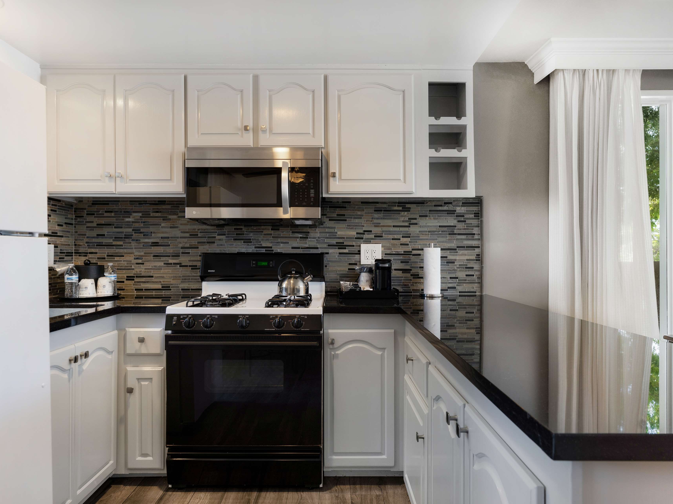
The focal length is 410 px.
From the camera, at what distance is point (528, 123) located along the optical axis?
2430 mm

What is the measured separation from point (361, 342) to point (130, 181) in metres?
1.51

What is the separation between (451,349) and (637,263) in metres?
1.77

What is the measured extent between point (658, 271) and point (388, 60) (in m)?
1.94

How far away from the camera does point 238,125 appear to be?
222 cm

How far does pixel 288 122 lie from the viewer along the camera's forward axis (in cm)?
223

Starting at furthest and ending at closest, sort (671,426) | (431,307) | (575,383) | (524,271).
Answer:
(524,271), (431,307), (575,383), (671,426)

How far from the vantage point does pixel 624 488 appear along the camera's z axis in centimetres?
61

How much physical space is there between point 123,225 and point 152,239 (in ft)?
0.66

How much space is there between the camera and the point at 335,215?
2.48 m

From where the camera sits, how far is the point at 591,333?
132 centimetres

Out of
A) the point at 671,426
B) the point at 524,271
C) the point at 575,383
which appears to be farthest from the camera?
the point at 524,271

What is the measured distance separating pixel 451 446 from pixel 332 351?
0.92 meters

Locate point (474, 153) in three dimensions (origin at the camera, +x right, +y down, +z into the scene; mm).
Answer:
(790, -564, 2383)

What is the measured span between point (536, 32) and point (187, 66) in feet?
5.94

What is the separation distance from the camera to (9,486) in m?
0.94

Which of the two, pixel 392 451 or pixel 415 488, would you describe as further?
pixel 392 451

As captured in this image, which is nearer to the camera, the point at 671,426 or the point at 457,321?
the point at 671,426

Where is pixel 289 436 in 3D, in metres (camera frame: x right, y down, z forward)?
(-0.22, 0.86, 1.90)

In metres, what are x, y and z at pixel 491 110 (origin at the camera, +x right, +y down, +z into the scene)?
(0.90, -0.82, 2.42)

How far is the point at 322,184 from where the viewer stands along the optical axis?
223cm

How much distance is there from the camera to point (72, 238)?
96.0 inches

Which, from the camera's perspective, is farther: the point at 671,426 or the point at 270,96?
the point at 270,96
